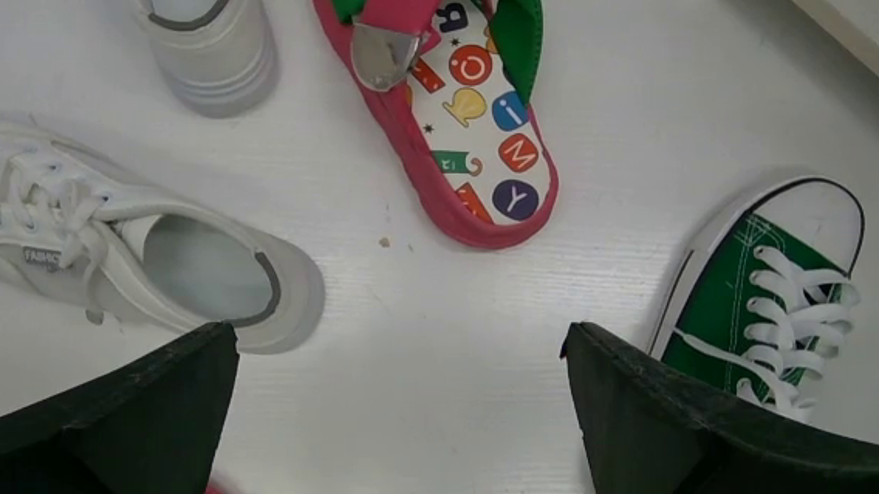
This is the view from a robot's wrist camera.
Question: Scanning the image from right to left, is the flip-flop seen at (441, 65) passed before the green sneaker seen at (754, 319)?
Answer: no

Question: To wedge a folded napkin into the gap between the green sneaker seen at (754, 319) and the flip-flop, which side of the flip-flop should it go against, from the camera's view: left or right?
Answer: right

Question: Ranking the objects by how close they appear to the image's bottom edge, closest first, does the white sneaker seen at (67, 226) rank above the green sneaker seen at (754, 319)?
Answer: no

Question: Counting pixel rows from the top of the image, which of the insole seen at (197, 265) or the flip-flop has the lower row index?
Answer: the flip-flop

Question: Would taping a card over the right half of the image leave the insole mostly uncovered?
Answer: yes

